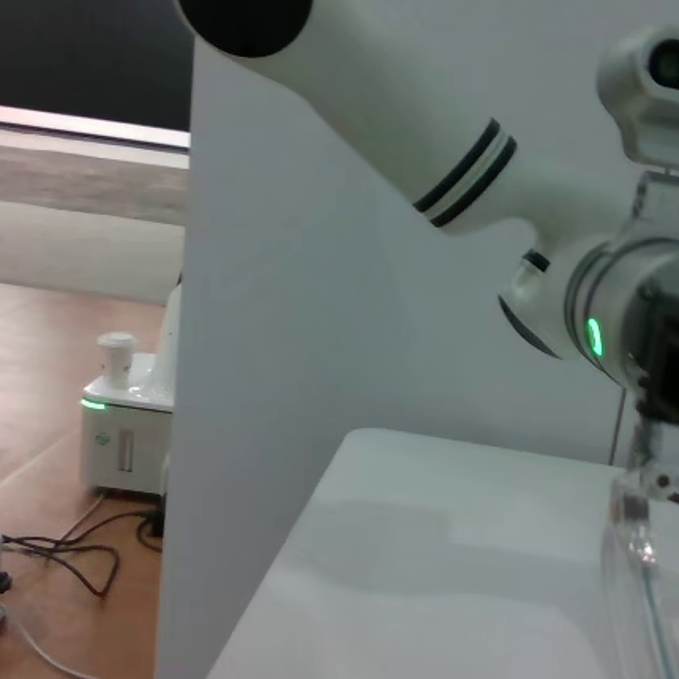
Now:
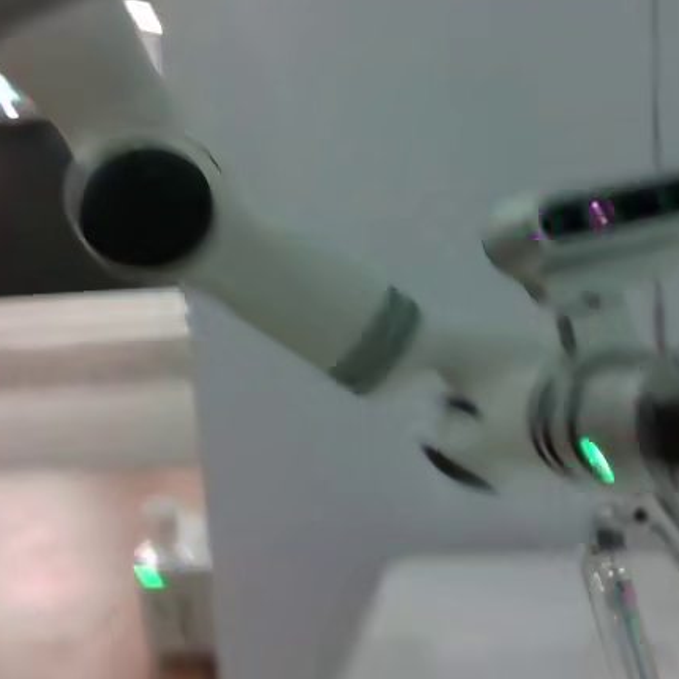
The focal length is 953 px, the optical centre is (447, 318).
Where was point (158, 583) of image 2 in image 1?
[104, 413]
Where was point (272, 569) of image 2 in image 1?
[234, 414]
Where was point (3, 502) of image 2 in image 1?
out of view
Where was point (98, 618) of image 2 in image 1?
[37, 436]
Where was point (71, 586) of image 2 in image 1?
[14, 402]
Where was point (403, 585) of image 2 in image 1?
[362, 450]
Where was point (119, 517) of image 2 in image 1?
[69, 344]
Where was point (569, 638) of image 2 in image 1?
[513, 525]
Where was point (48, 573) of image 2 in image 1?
out of view
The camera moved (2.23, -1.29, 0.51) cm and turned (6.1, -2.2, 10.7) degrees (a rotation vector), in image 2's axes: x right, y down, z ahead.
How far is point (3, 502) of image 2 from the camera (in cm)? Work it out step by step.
Same point in image 1: out of view, so can't triangulate
Depth ≈ 299.5 cm
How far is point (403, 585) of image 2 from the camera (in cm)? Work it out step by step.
Same point in image 1: (362, 450)
Lens distortion: small
Corrected for the turn = (362, 450) rotated by (-6.1, 2.2, -10.7) degrees = (433, 565)
Disparity in x = 433 − 403 = 30 px
Pixels from centre = 433 − 447 = -14 px
Depth = (focal length × move right − pixels from centre × move ahead) ÷ disparity = (953 × 2.23 − (-14) × 0.51) ÷ 30 = (2125.19 − (-7.14)) ÷ 30 = 2132.33 ÷ 30 = 71.1 cm
